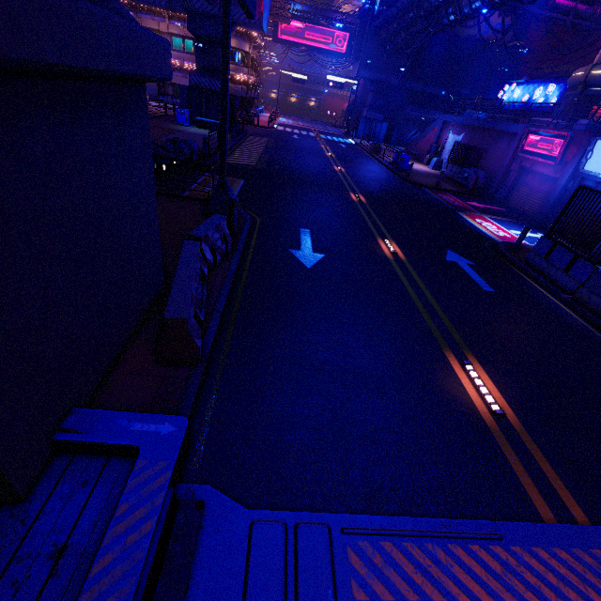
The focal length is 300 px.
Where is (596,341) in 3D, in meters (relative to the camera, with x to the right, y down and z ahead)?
(7.59, 1.05, 7.70)

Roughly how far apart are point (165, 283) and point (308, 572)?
17.3 feet

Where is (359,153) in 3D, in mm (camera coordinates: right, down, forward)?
(6158, -15421, 31531)

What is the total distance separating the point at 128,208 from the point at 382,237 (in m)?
9.16

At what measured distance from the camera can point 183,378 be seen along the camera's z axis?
434 cm

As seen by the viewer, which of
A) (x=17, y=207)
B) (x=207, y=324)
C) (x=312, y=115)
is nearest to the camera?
(x=17, y=207)

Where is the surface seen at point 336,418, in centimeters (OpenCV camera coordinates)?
(54, 175, 446)

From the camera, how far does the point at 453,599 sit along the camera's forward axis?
292 cm

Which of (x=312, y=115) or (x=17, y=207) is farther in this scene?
(x=312, y=115)

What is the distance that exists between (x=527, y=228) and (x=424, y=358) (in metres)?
9.35

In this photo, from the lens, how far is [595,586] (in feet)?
10.6

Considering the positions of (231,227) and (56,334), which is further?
(231,227)

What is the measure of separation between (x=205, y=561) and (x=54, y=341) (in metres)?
2.57

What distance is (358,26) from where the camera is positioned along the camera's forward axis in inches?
1487

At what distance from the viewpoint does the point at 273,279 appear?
745cm

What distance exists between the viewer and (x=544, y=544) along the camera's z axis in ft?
11.4

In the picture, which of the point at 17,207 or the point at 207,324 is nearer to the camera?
the point at 17,207

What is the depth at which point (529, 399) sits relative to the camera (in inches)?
217

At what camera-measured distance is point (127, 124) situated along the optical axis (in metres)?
3.84

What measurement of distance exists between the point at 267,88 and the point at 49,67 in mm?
90539

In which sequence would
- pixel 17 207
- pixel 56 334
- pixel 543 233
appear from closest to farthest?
pixel 17 207 < pixel 56 334 < pixel 543 233

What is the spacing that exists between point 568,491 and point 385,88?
4969 cm

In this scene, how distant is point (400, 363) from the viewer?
570cm
